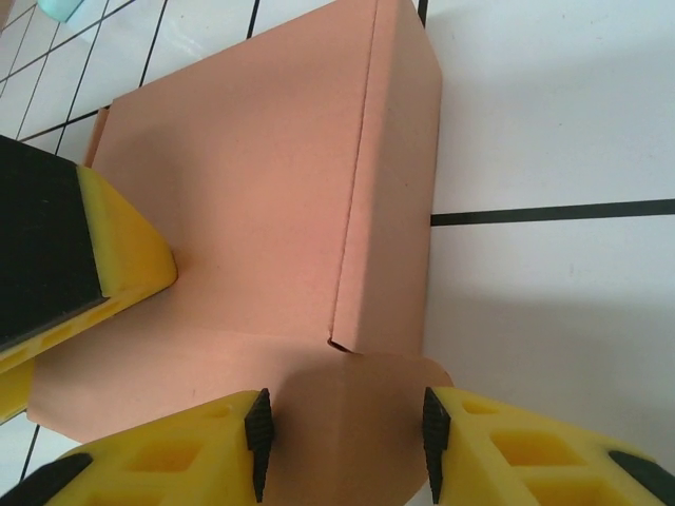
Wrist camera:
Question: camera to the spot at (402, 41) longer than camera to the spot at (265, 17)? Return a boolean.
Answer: False

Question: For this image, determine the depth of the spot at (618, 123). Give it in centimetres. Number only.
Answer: 11.0

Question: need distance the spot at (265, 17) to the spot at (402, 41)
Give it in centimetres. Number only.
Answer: 13.4

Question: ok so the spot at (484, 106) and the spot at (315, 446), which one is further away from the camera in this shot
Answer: spot at (484, 106)

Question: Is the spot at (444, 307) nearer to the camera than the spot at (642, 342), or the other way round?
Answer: spot at (642, 342)

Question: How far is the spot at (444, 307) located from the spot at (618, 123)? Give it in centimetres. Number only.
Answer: 6.8

